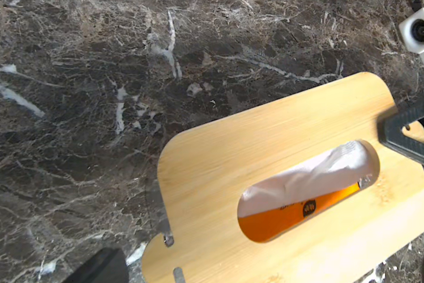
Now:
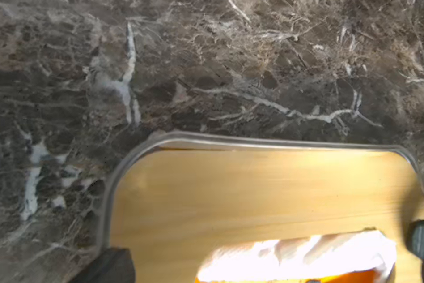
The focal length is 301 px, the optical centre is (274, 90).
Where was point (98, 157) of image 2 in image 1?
[157, 98]
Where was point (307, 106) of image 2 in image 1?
[300, 70]
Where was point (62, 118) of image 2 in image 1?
[133, 73]
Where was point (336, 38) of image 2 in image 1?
[320, 20]
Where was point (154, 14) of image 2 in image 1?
[184, 4]
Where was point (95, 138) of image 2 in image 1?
[154, 86]
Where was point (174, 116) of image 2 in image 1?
[204, 74]
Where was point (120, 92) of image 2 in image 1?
[167, 57]
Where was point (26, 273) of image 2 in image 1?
[122, 166]
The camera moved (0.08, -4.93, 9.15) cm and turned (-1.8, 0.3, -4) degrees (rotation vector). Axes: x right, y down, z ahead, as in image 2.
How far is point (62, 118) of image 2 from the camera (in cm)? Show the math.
Match in image 1: (133, 73)
Lens distortion: small
Without the rotation = (133, 73) rotated by (1.8, -0.3, 4) degrees = (133, 54)
Shift in x = 133 - 62 = 71 px
Pixels from centre = 133 - 274 = -141 px
Depth = (focal length × move right - pixels from centre × move ahead) / shift = (301 × 0.08 - (-141) × 9.15) / 71 = (24.08 - (-1290.15)) / 71 = 1314.23 / 71 = 18.5 cm
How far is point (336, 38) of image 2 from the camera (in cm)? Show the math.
Match in image 1: (320, 20)
Lens distortion: small, but non-square pixels can throw off triangulation
Depth ≈ 35.2 cm
